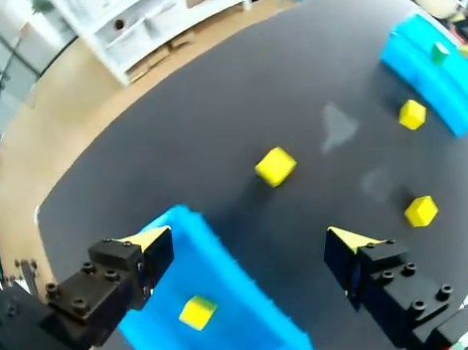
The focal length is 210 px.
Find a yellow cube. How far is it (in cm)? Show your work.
Location: (277, 164)
Edge pixels: (264, 178), (288, 154)
Apparent size = √((288 - 264)² + (178 - 154)²) = 34 px
Physical size ≈ 4.0 cm
Depth = focal length · physical size / apparent size = 210 · 4.0 / 34 = 24.7 cm
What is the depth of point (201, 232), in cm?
18.7
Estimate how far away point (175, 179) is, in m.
0.277
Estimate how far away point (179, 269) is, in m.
0.233
